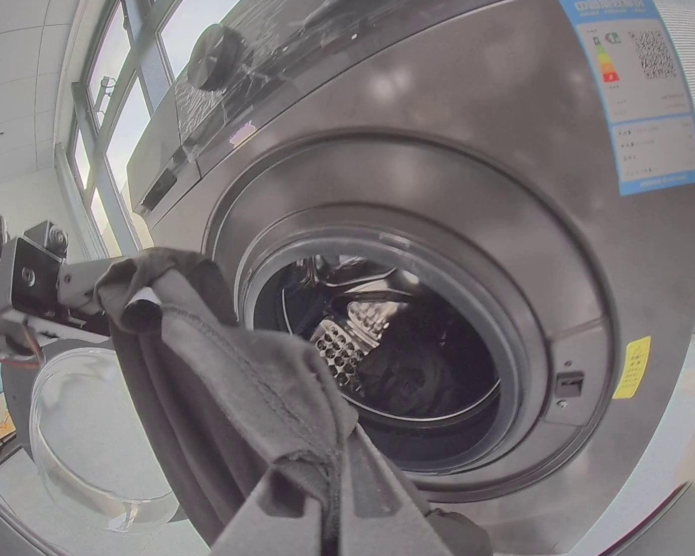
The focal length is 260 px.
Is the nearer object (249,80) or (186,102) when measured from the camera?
(249,80)

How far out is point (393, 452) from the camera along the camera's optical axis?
0.31m

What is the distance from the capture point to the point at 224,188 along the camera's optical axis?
21.9cm

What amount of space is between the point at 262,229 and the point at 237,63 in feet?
0.47

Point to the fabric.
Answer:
[242,397]

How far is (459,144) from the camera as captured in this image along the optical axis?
12.9 centimetres

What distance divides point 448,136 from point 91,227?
388.6 cm

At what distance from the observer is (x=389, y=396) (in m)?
0.37

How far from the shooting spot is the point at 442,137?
13.2cm

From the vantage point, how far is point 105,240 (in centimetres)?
232.4

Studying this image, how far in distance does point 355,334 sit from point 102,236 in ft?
11.45

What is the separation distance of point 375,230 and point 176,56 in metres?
1.60

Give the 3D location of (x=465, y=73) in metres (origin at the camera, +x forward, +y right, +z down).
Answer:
(0.110, 0.063, -0.106)

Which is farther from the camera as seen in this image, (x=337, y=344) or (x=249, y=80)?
(x=337, y=344)

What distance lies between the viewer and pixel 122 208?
175.8 centimetres

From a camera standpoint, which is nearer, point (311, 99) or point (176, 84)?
point (311, 99)

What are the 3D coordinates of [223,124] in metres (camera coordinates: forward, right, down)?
(0.183, -0.100, -0.128)

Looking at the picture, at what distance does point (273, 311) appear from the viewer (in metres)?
0.33

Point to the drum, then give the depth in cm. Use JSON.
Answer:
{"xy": [403, 366], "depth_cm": 39.5}
